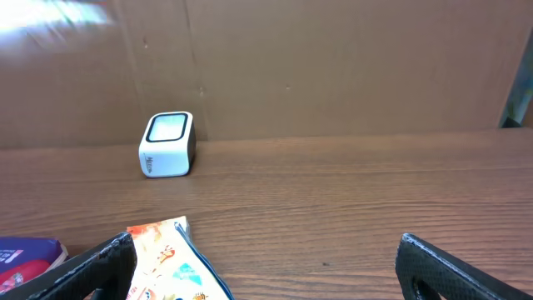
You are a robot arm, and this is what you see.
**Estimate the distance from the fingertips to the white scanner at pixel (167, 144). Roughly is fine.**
approx. 43 centimeters

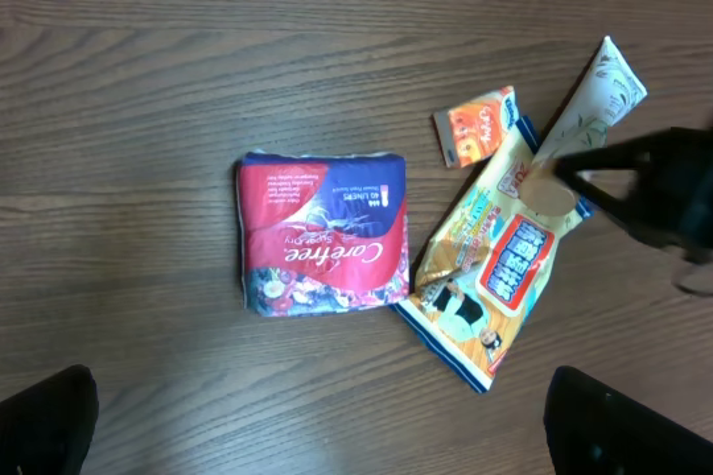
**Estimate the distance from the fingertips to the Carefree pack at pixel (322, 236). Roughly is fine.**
approx. 23 centimeters

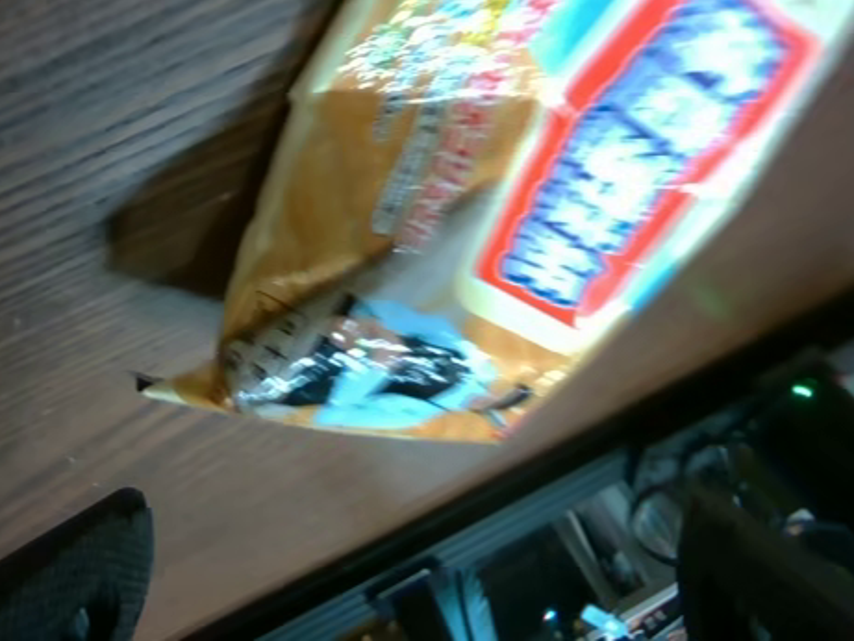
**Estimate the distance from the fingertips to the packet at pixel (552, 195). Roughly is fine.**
approx. 8 centimeters

